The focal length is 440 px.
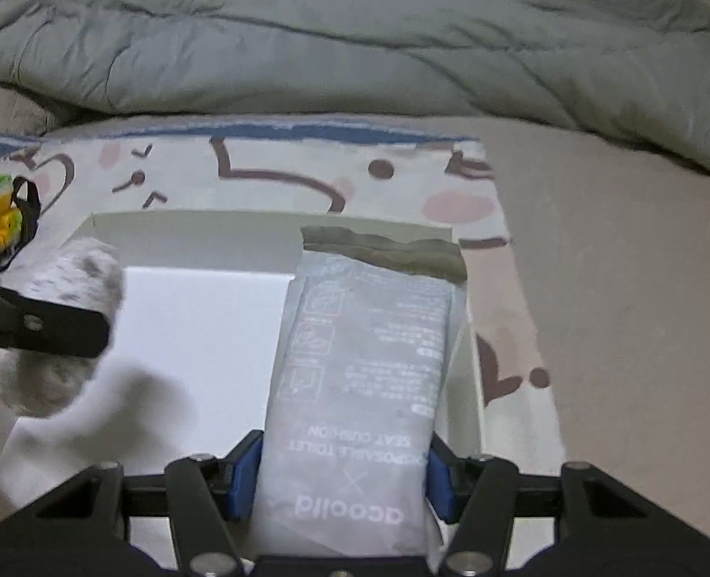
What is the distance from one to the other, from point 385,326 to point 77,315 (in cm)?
10.6

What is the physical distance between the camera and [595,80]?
1.741ft

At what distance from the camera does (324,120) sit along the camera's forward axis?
534mm

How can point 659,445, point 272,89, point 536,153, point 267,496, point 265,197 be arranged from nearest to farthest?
point 267,496 < point 659,445 < point 265,197 < point 536,153 < point 272,89

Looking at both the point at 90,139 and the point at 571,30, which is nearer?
the point at 90,139

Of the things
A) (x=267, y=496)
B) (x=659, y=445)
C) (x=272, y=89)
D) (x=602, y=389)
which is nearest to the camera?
(x=267, y=496)

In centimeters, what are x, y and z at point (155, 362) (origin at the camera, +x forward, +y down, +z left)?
(24.9, 4.4, 12.4)

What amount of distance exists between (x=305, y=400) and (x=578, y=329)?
0.252 metres

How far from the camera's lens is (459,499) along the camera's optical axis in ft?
0.295

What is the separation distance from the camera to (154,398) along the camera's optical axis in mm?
230

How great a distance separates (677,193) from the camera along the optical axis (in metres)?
0.483

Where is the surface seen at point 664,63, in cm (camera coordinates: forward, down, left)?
(53.3, -39.8, -52.3)

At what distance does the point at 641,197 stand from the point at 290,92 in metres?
0.487

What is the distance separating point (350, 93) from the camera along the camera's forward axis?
56.6cm

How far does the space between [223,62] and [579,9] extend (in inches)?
26.41

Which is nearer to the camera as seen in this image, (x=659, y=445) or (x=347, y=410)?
(x=347, y=410)

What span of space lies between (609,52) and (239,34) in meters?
0.574

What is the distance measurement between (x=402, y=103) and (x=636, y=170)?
0.347 metres

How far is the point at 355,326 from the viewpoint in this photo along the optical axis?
135 millimetres

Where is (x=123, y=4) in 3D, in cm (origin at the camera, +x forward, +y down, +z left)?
(60.9, -54.8, 42.4)

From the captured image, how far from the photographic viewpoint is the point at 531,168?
0.481 metres

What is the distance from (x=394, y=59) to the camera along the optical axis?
0.560m

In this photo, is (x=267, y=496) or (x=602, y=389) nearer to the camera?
(x=267, y=496)
